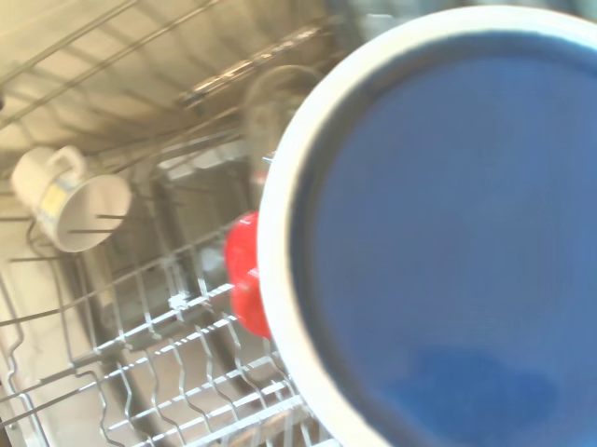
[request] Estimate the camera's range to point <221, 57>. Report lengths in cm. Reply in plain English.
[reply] Point <221, 57> lies at roughly 50.3 centimetres from the camera.
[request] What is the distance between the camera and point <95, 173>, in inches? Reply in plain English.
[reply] In this image, the depth of point <95, 173> is roughly 19.5 inches.
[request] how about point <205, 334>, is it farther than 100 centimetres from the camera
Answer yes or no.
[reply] no
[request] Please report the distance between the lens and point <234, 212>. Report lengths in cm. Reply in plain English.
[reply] Point <234, 212> appears at a camera distance of 55.4 centimetres.
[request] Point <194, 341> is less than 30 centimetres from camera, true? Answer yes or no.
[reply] no
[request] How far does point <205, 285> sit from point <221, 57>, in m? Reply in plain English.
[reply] In the real scene, point <221, 57> and point <205, 285> are separated by 0.216 metres, point to point.
